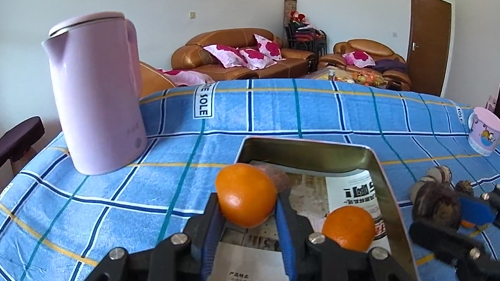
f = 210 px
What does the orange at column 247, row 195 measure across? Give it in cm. I'd put it at 3.2 centimetres.
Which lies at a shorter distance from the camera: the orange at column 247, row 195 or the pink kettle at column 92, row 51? That's the orange.
